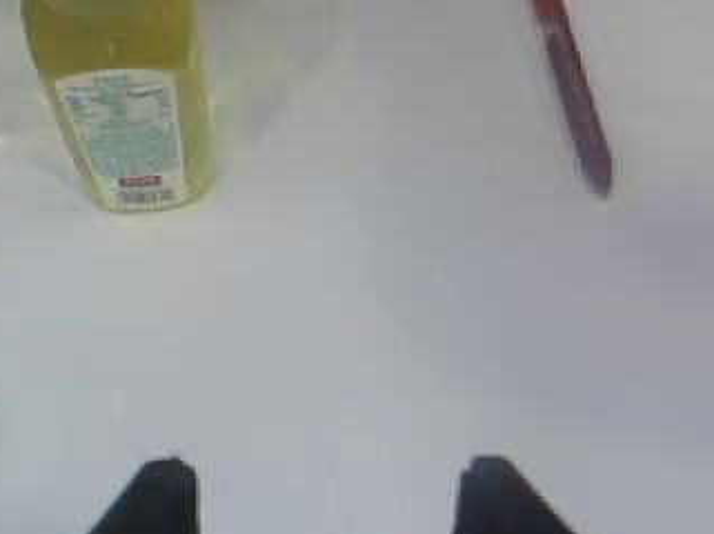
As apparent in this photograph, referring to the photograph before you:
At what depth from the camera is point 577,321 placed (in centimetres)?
49.7

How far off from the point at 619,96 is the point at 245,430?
24.4 centimetres

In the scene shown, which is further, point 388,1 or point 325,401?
point 388,1

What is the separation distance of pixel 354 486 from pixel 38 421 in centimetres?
13.8

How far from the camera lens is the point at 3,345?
478 mm

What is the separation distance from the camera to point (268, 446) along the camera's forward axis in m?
0.47

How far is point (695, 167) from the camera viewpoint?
0.53 m

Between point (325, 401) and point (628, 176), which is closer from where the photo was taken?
point (325, 401)

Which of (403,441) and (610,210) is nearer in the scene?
(403,441)

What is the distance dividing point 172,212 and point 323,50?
0.11 metres

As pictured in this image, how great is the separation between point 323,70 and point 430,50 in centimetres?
5.5

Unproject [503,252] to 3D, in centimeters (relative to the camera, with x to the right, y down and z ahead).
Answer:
(6.7, -0.7, 50.7)

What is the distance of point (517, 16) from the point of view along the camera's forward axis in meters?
0.56

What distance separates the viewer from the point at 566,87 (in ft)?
1.75

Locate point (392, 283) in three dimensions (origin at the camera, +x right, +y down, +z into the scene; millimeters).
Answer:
(16, 8, 499)

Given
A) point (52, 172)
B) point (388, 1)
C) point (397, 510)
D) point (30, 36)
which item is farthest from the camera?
point (388, 1)

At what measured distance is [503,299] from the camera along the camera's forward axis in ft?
1.64

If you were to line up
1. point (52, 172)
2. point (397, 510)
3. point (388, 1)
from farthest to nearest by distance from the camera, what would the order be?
point (388, 1), point (52, 172), point (397, 510)

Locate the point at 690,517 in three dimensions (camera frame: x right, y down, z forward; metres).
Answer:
(0.139, 0.104, 0.469)

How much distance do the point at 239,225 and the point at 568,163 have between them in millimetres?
159

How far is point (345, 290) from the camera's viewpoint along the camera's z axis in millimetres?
496

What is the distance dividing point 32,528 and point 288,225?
172 mm

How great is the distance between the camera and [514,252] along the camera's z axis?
0.51 m
